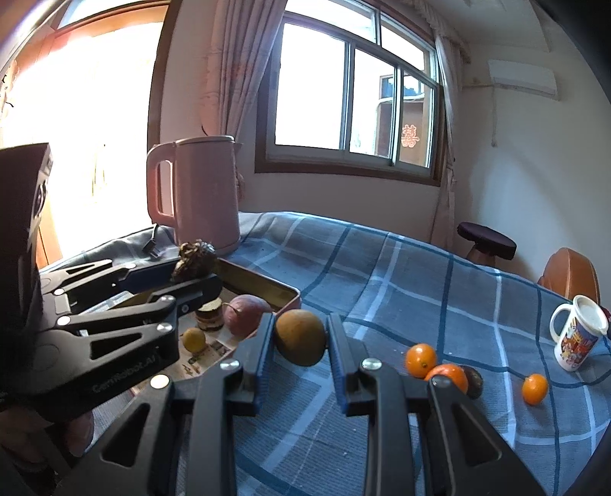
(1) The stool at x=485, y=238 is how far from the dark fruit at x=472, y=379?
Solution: around 1930mm
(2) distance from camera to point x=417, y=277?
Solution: around 352mm
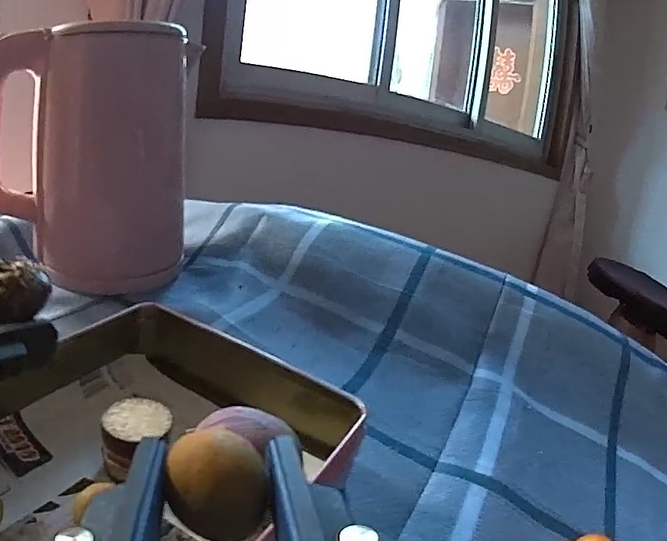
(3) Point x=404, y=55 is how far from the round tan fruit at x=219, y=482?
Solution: around 1685mm
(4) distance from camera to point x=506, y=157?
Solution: around 1888mm
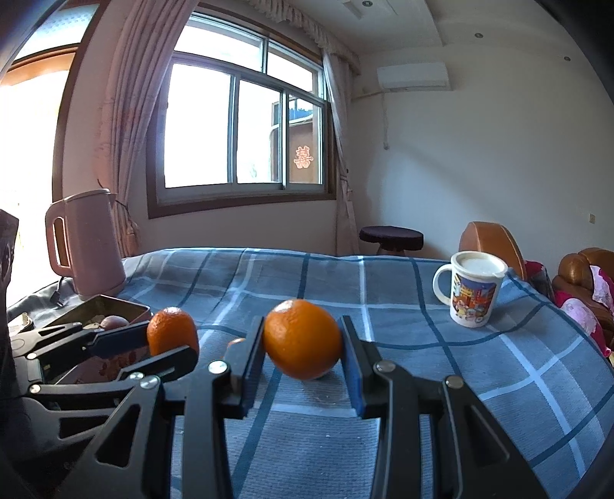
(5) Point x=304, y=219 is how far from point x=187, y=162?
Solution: around 1163mm
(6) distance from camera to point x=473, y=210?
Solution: around 1828mm
